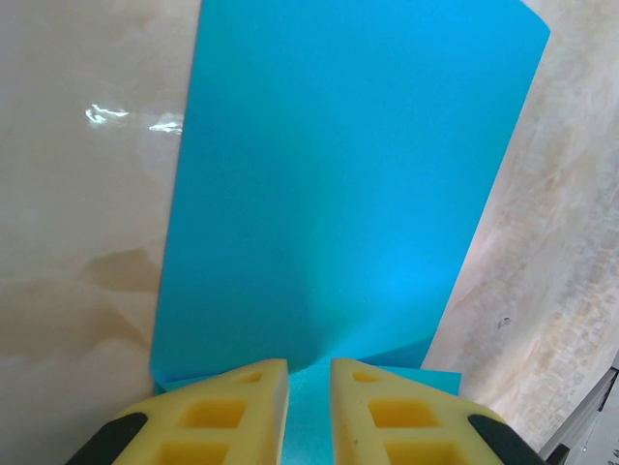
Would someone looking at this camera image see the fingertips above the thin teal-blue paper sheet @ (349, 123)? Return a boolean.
false
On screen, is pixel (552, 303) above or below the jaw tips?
above
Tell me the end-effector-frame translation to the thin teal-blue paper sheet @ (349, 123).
right: 9 mm, up: 58 mm and forward: 14 mm
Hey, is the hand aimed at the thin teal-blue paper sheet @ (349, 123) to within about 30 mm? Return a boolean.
false
